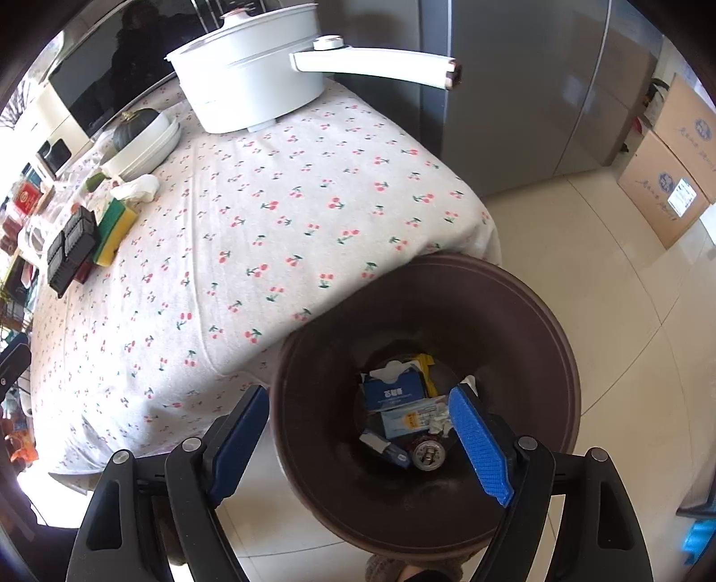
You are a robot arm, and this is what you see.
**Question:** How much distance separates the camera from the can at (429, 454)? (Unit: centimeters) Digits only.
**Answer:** 35.0

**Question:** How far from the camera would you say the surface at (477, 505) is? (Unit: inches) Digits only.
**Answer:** 7.9

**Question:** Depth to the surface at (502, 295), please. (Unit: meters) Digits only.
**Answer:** 0.226

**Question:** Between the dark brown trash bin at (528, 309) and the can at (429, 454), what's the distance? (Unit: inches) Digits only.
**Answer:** 9.9

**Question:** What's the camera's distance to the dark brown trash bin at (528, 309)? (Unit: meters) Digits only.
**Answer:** 0.211

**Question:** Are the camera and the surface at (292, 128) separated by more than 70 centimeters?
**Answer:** no

